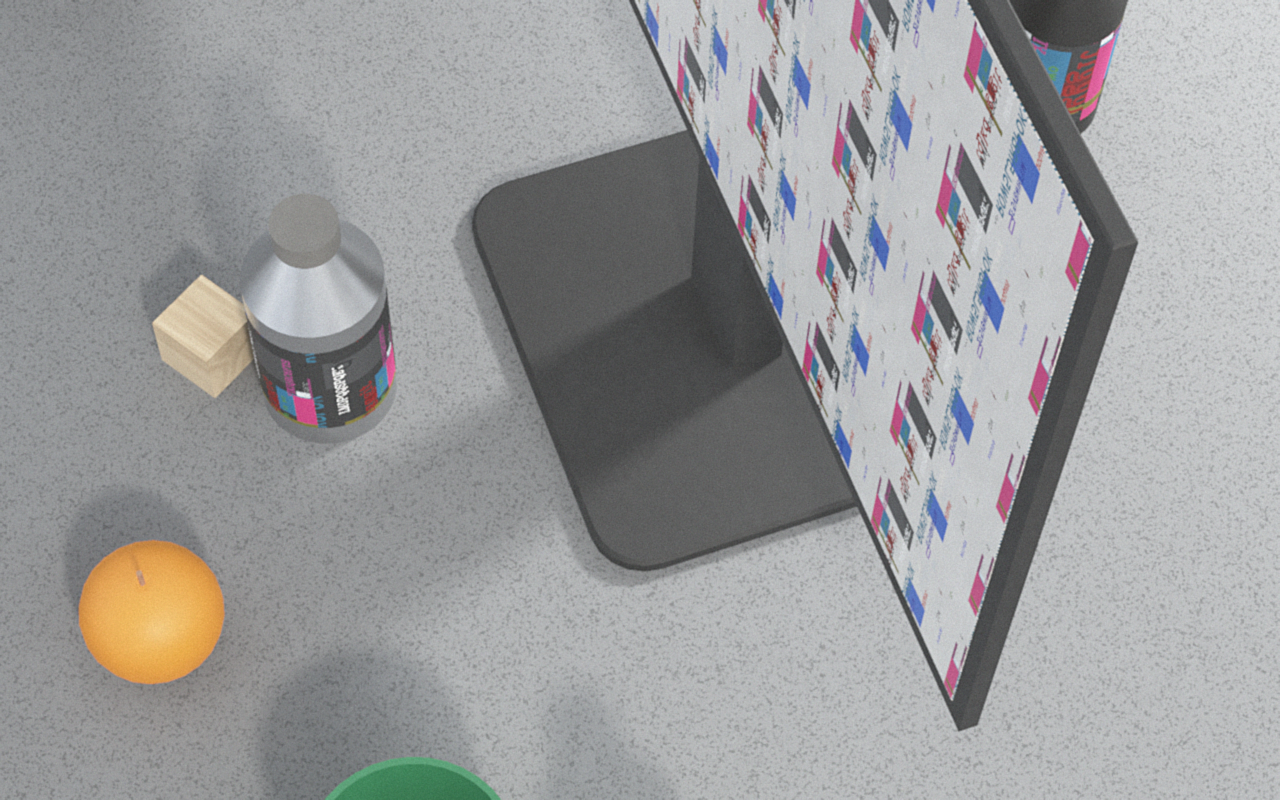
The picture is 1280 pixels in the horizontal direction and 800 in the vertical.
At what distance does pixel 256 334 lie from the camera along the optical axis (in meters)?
1.19

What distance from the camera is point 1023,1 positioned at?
126.6 centimetres

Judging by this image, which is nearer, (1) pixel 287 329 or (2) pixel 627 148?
(1) pixel 287 329

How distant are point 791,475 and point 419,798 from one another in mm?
239

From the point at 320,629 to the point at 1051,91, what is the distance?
1.803 ft

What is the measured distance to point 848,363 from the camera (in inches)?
40.28

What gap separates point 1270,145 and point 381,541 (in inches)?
19.23

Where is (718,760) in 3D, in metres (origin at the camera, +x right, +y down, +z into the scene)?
(0.034, 0.158, 1.176)

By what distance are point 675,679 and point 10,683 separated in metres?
0.29

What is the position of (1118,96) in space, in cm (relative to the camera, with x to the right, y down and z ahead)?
(24.2, -15.3, 135.7)

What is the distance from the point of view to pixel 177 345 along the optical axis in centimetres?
124.1

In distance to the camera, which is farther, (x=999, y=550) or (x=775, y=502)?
(x=775, y=502)

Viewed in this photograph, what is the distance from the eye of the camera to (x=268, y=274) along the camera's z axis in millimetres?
1161

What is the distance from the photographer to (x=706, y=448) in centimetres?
124.1

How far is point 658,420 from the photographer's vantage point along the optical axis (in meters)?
1.25

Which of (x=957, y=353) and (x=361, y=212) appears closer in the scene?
(x=957, y=353)

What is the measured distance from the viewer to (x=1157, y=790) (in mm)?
1173
